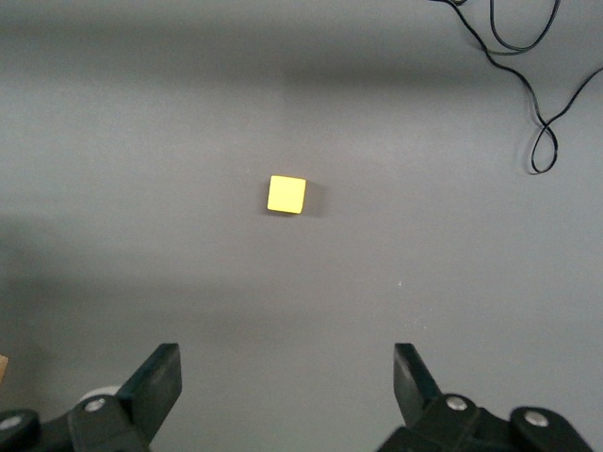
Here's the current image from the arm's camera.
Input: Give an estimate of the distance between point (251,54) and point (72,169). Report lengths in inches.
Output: It comes to 13.7in.
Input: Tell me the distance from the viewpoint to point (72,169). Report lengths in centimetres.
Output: 59.5cm, roughly.
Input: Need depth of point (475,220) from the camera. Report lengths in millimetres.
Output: Maybe 578mm.
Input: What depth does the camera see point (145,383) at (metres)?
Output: Looks like 0.120m.
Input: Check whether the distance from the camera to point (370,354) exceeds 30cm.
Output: Yes.
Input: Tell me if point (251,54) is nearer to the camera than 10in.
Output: No.
